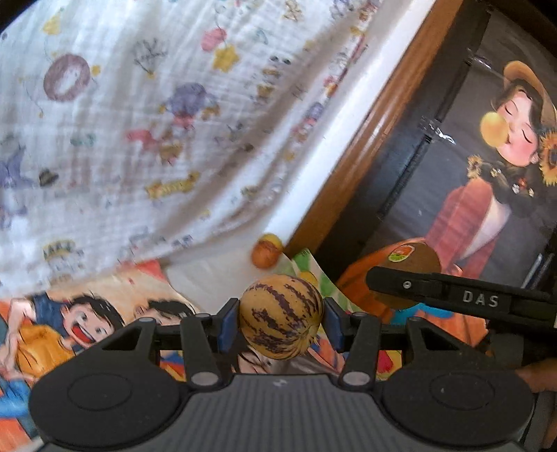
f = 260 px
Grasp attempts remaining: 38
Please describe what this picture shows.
A black gripper is positioned around a round, amber-coloured object, with cartoon-patterned fabric and a picture of a figure in a hat in the background.
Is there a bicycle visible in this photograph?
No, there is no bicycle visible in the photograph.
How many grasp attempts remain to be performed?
38 grasp attempts
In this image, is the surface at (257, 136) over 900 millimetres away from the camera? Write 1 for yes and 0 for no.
0
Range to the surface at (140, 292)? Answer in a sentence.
In this image, the depth of the surface at (140, 292) is roughly 316 millimetres.
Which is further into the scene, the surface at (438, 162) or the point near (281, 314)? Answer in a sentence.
For the surface at (438, 162) versus the point near (281, 314), the deeper object is the surface at (438, 162).
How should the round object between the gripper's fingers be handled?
Grasp gently around its sides.
